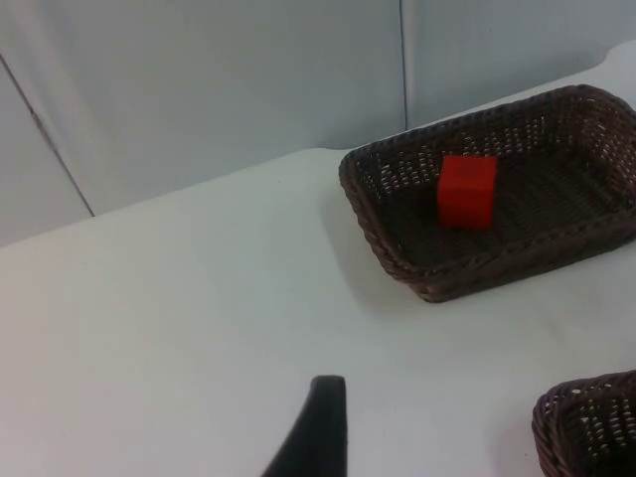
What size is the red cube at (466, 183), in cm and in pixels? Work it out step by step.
Actual size ≈ 6.8 cm
Endpoints: (463, 228), (468, 156)
Size in pixels = √((468 − 463)² + (228 − 156)²) = 72 px
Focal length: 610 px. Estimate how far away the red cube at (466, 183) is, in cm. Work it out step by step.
Depth = focal length × actual size / size in pixels = 610 × 6.8 / 72 = 57.6 cm
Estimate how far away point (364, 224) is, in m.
0.542
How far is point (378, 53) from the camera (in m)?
0.686
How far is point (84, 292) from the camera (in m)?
0.632
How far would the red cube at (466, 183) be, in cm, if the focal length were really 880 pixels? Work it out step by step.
Depth = focal length × actual size / size in pixels = 880 × 6.8 / 72 = 83.1 cm
